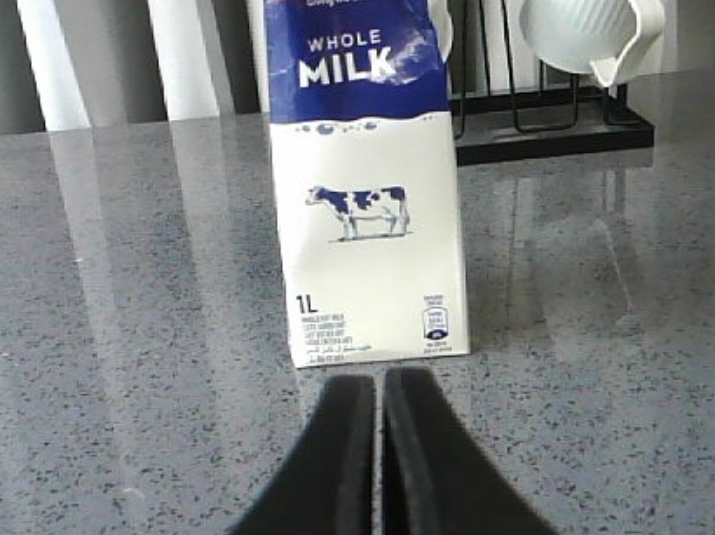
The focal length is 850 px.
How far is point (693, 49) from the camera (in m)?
0.782
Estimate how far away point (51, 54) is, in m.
0.719
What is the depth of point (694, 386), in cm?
32.4
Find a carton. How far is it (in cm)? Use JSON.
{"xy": [363, 114], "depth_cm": 30.7}
